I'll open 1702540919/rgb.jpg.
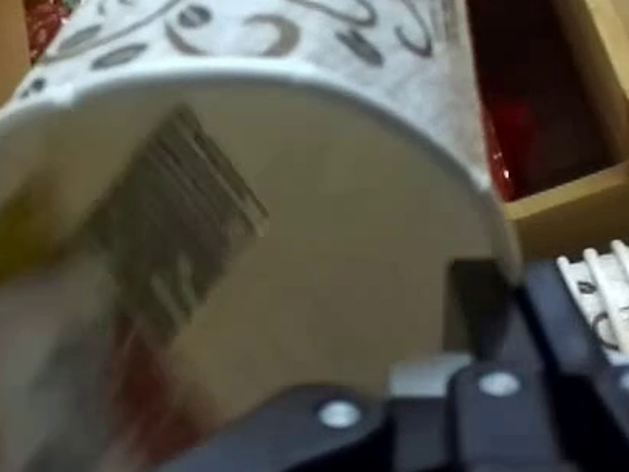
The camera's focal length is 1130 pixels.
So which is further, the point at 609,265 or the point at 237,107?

the point at 609,265

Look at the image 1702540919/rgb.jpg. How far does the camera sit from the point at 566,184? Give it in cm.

48.7 cm

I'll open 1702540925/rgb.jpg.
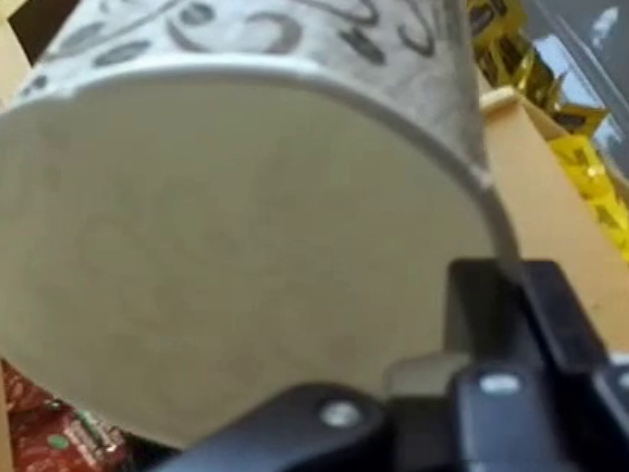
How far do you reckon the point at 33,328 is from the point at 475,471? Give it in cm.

9.0 cm

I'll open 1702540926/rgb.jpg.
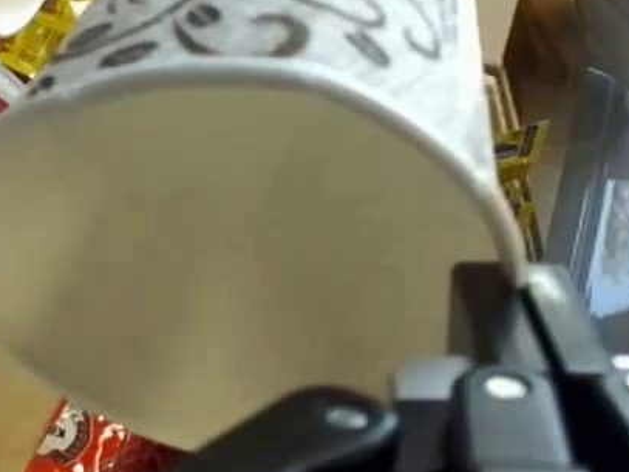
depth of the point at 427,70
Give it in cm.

15.7 cm

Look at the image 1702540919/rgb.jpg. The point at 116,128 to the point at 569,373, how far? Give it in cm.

6.6 cm

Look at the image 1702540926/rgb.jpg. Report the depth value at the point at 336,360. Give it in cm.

18.1 cm

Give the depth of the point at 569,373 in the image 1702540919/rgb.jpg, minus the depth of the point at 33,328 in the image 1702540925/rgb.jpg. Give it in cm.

-4.0 cm

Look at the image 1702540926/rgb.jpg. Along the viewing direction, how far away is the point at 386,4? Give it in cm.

16.3 cm

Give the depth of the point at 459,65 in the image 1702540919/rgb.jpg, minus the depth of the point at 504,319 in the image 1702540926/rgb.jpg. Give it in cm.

2.4 cm

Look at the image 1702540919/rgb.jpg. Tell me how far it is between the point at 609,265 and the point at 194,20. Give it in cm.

26.1 cm

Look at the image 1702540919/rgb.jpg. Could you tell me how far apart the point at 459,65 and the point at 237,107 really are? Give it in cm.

4.1 cm

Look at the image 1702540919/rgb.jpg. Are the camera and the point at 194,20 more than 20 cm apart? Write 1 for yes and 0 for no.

0

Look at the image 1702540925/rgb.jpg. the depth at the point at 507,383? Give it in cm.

12.7 cm

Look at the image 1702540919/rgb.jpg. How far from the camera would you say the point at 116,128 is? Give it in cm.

15.0 cm

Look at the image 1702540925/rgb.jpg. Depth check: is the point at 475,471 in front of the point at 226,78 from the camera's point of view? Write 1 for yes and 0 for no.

1

